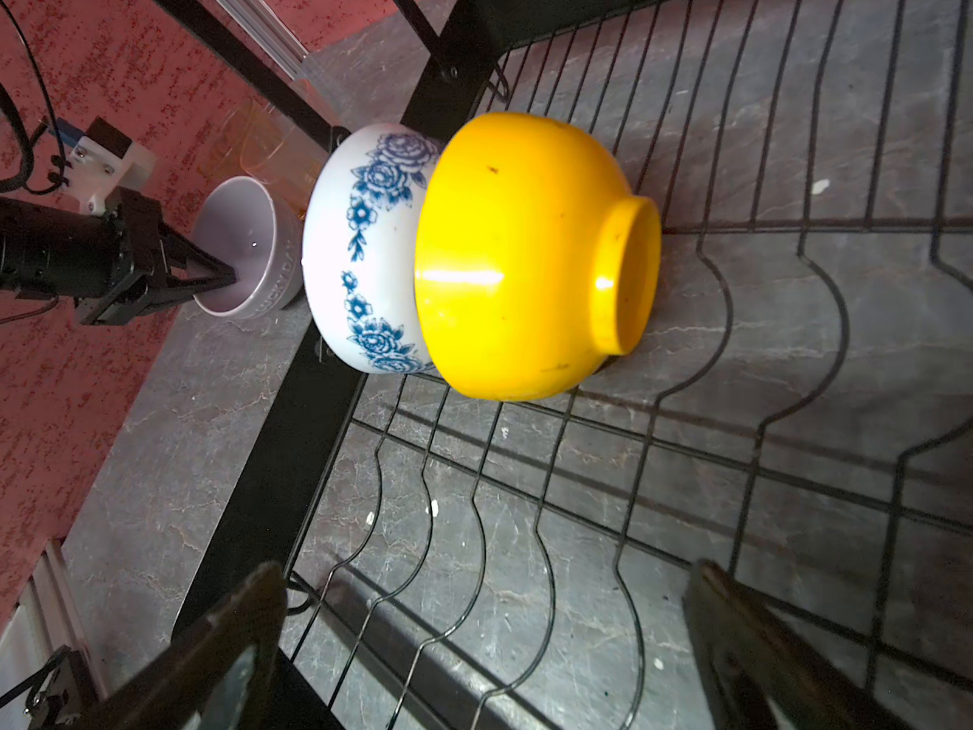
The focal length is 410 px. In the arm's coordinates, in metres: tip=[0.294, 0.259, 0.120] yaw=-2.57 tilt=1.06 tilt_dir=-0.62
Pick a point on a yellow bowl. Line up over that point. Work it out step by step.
Yellow bowl: at (537, 257)
Spot straight below the gripper: (611, 585)
Error right in the picture ≈ 0.022 m (as if seen from straight overhead; perspective puts the point's pixel left of the landing spot)
Error up in the picture ≈ 0.081 m
Picture right, in the arm's axes = (cos(yaw), sin(yaw)) = (cos(-2.57), sin(-2.57)) = (-0.841, -0.541)
Picture up, in the arm's axes = (-sin(yaw), cos(yaw)) = (0.541, -0.841)
Move = error right × picture right + error up × picture up = 0.022 × (-0.841, -0.541) + 0.081 × (0.541, -0.841) = (0.025, -0.080) m
Goal = tip + move = (0.294, 0.259) + (0.025, -0.080) = (0.319, 0.179) m
Length of the move = √(0.025² + (-0.080)²) = 0.084 m
Lined up before the move (within 0.02 m)? 0.084 ≥ 0.02, so no
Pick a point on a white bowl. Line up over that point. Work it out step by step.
White bowl: at (374, 176)
Spot straight below the gripper: (611, 585)
Error right in the picture ≈ -0.037 m
Error up in the picture ≈ 0.136 m
Picture right, in the arm's axes = (cos(yaw), sin(yaw)) = (cos(-2.57), sin(-2.57)) = (-0.841, -0.541)
Picture up, in the arm's axes = (-sin(yaw), cos(yaw)) = (0.541, -0.841)
Move = error right × picture right + error up × picture up = -0.037 × (-0.841, -0.541) + 0.136 × (0.541, -0.841) = (0.105, -0.094) m
Goal = tip + move = (0.294, 0.259) + (0.105, -0.094) = (0.399, 0.165) m
Length of the move = √(0.105² + (-0.094)²) = 0.141 m
Lined up before the move (within 0.02 m)? 0.141 ≥ 0.02, so no
